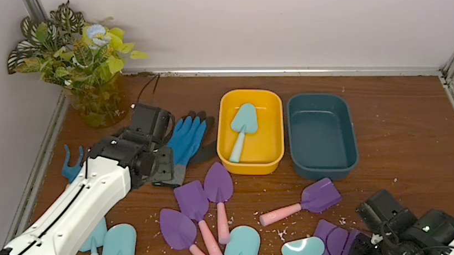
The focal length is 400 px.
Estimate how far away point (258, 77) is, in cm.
124.3
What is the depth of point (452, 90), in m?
1.245
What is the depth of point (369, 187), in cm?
99.6
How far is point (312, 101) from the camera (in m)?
1.077
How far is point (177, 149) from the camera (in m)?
1.052
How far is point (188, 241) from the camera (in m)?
0.891
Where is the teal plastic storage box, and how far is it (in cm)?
(320, 127), 108.9 cm
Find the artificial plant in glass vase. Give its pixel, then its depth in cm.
(84, 56), 99.6 cm
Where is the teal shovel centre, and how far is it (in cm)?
(242, 246), 88.4 cm
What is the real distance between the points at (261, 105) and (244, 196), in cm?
27.8
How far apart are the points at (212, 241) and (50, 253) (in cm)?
47.4
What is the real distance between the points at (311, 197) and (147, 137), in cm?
47.6
